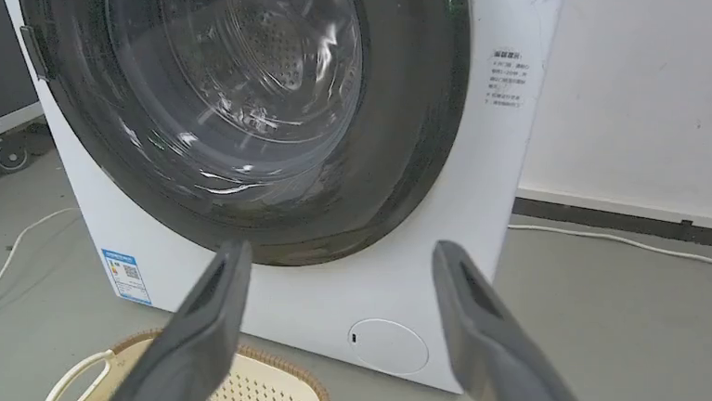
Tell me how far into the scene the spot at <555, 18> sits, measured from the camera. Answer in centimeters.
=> 36.9 centimeters
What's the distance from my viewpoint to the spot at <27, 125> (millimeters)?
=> 1256 millimeters
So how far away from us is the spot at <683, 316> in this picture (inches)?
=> 32.0 inches
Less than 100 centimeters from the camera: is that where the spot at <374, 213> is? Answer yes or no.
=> Yes
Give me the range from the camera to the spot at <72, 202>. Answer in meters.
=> 1.106 meters
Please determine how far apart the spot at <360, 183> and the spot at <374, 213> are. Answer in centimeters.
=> 3.4 centimeters
